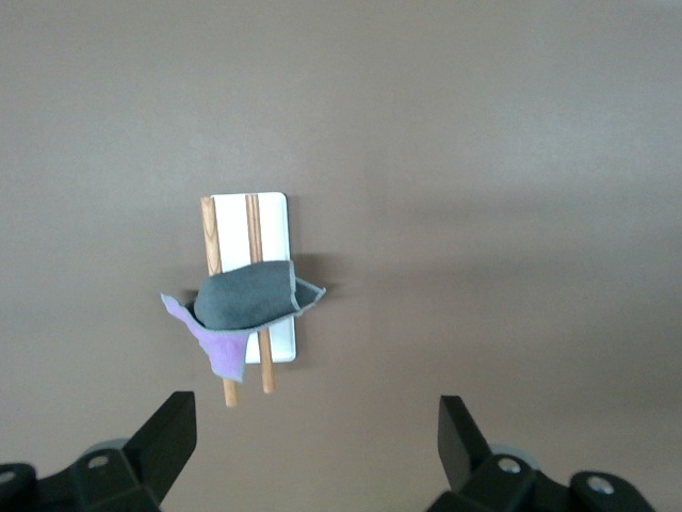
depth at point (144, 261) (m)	0.57
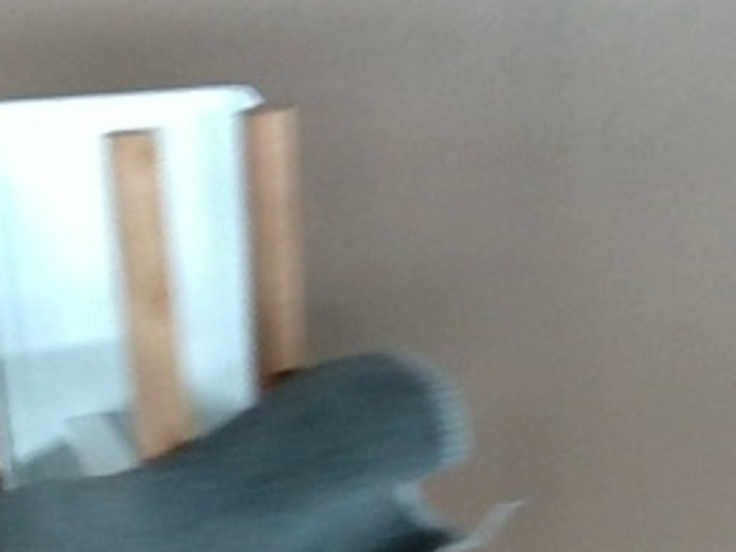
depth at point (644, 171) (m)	0.49
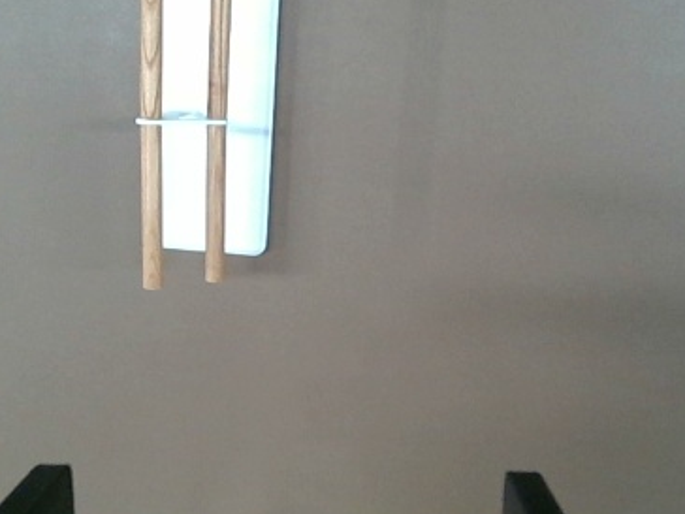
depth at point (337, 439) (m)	0.69
